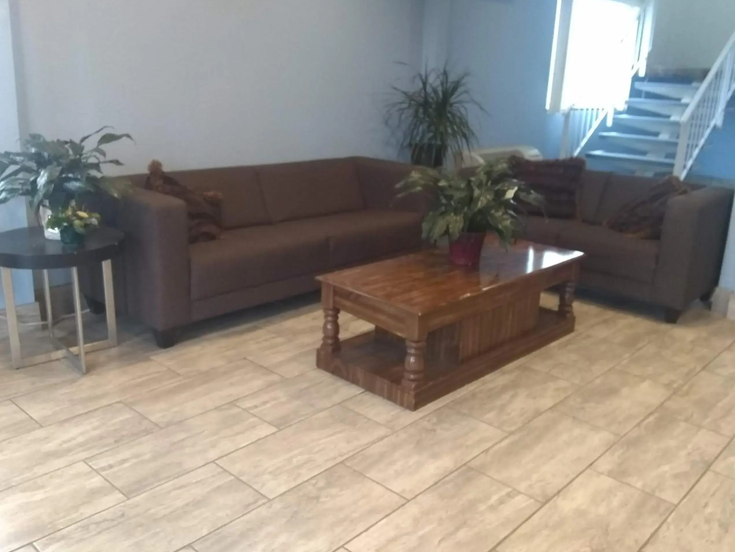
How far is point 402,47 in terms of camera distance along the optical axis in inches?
210

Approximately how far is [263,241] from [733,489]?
2493 mm

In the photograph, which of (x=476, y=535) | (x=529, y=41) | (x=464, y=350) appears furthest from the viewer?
(x=529, y=41)

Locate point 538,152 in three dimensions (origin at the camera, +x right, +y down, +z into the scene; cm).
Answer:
(161, -115, 629)

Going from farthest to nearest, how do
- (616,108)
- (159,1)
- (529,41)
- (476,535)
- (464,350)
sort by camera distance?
(616,108), (529,41), (159,1), (464,350), (476,535)

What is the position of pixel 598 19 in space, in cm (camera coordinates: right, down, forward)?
(250, -277, 723)

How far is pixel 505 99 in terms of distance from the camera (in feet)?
20.7

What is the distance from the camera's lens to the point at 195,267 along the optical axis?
335 cm

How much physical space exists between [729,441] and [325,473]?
1.64 metres

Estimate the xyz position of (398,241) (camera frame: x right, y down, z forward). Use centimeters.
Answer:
(20, -22, 438)

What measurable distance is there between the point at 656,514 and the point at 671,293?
197 cm

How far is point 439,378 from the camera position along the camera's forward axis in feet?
9.74

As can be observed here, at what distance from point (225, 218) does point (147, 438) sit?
1.78 meters

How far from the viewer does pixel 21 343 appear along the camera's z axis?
11.2ft

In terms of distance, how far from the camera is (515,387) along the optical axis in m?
3.10

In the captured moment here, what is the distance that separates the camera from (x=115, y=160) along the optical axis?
12.2ft

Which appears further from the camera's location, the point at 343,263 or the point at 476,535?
the point at 343,263

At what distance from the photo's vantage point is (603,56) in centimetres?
750

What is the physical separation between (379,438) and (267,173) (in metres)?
2.29

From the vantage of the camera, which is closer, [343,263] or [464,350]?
[464,350]

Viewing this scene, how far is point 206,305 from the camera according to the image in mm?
3453

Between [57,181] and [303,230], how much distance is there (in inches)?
56.7

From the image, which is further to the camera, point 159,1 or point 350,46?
point 350,46
